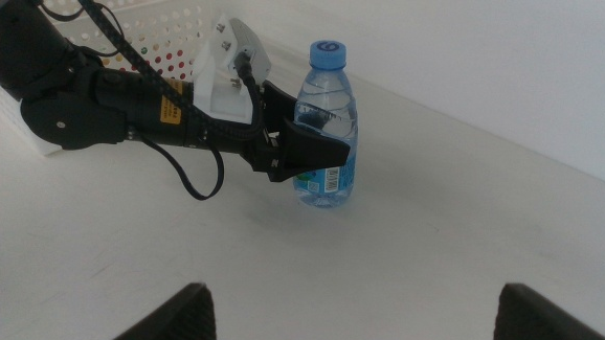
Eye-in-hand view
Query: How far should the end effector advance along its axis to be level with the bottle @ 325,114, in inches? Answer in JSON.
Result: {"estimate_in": 12.3}
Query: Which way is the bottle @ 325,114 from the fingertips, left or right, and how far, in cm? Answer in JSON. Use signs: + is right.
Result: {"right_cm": -1.5}
